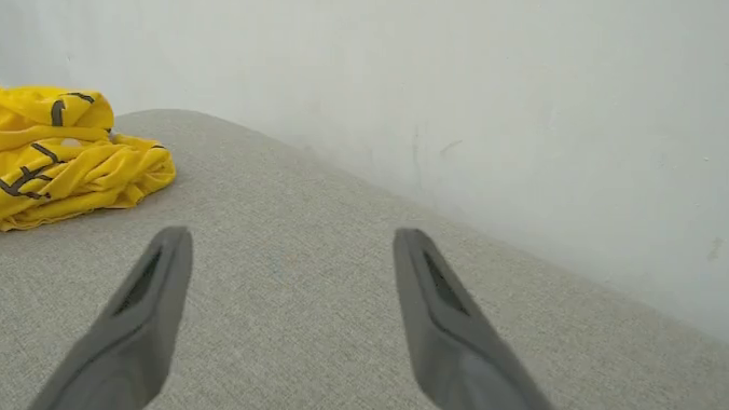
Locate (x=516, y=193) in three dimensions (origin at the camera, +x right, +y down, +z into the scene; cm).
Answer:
(13.6, -1.1, 51.2)

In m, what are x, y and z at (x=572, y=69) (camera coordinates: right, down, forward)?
(0.160, -0.106, 0.436)

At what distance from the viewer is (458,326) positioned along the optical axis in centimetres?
8.5

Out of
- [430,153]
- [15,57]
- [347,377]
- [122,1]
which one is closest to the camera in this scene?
[347,377]

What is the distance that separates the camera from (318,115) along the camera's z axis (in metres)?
0.635

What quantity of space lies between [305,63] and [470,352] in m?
0.572

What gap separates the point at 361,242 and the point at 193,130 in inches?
9.81

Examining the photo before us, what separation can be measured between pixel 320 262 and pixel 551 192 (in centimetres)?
24.8

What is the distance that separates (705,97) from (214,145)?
38.6 centimetres

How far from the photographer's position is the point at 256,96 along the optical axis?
693 millimetres

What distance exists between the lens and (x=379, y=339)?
11.10 inches

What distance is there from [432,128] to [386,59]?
3.30 inches

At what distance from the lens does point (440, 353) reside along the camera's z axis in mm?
84

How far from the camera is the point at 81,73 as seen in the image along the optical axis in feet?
3.327

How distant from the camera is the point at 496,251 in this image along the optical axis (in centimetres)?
38.7

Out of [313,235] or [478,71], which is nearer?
[313,235]

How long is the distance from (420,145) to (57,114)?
0.342m

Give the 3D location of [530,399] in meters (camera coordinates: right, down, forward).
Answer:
(0.021, 0.025, 0.072)

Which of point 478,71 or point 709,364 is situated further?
point 478,71

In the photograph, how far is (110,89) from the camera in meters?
0.955

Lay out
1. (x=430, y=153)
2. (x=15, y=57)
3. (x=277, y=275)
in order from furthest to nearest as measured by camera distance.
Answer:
(x=15, y=57) > (x=430, y=153) > (x=277, y=275)

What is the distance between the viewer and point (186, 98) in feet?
2.633

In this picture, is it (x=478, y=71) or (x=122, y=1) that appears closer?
(x=478, y=71)
